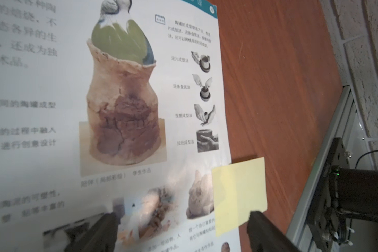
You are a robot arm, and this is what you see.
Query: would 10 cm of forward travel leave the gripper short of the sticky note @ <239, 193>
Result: No
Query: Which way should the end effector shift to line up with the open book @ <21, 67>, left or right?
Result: left
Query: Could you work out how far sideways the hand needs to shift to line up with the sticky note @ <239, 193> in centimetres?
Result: 4.8 right
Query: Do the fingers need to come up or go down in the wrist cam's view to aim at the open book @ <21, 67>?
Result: up
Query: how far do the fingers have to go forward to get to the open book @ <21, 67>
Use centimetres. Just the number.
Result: 1.7
